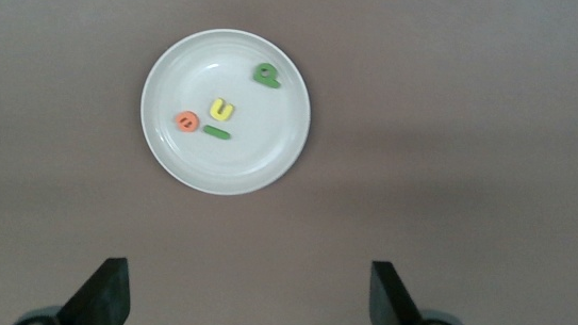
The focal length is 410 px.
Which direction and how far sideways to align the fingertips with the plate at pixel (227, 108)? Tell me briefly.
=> For the plate at pixel (227, 108): 5.0 centimeters left.
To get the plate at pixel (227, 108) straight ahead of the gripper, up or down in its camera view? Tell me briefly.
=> Move the hand up.
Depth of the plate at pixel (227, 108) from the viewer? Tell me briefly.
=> That's 50.0 centimeters.
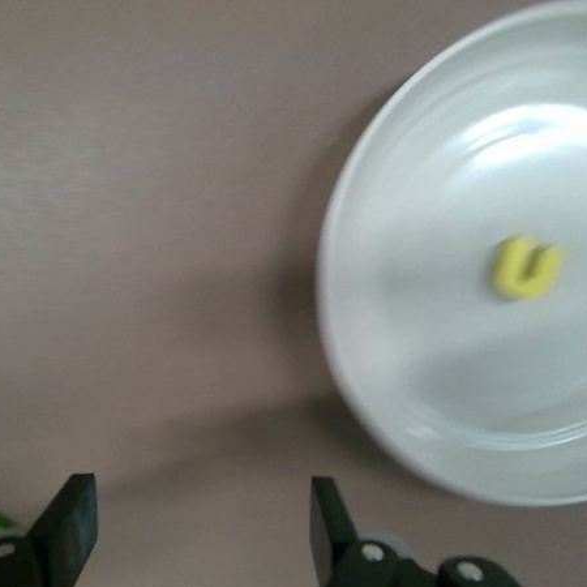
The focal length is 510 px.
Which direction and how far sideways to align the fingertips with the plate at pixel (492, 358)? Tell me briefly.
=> For the plate at pixel (492, 358): 12.4 centimeters right.
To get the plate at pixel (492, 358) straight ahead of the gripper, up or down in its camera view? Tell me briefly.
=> Move the hand up.
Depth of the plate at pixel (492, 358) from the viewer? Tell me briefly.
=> That's 22.4 centimeters.
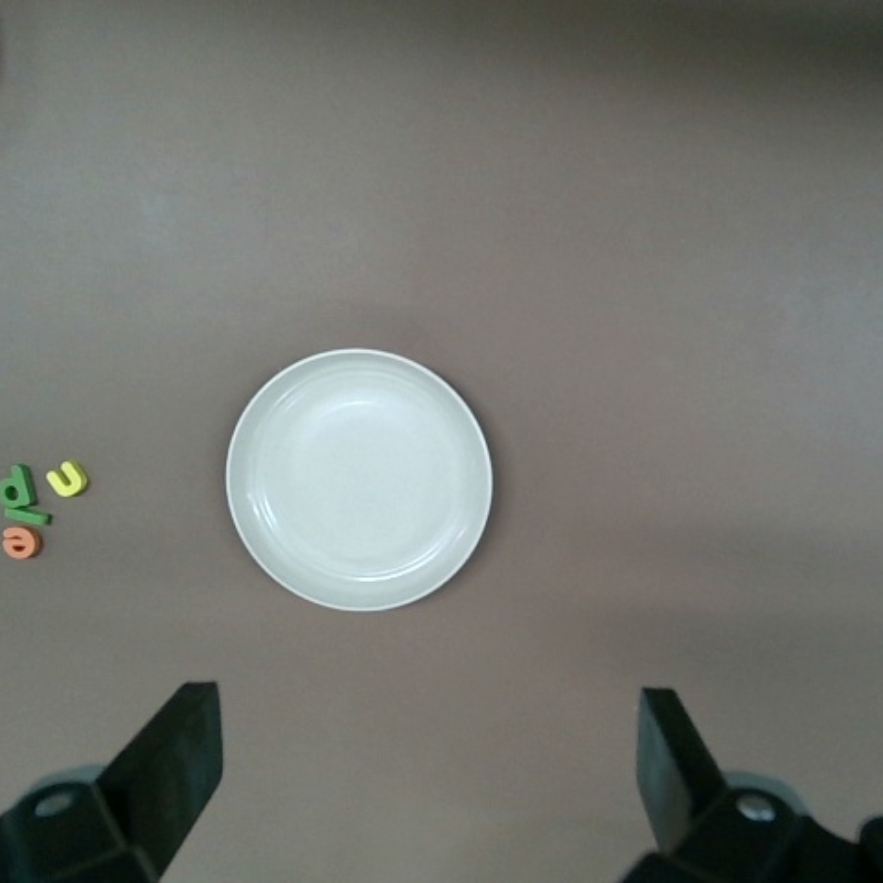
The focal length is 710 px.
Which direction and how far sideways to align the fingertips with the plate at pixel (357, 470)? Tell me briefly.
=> For the plate at pixel (357, 470): 8.2 centimeters left.
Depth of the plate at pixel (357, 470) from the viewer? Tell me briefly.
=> That's 55.0 centimeters.
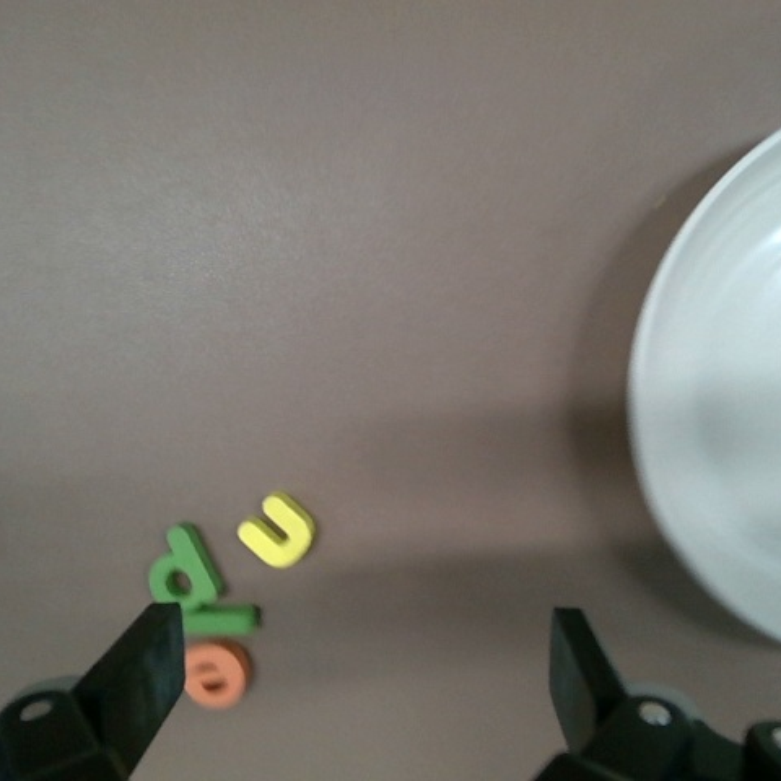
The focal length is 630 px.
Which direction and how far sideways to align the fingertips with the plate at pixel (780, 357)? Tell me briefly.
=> For the plate at pixel (780, 357): 14.5 centimeters right.
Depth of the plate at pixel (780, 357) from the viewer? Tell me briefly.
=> That's 22.9 centimeters.
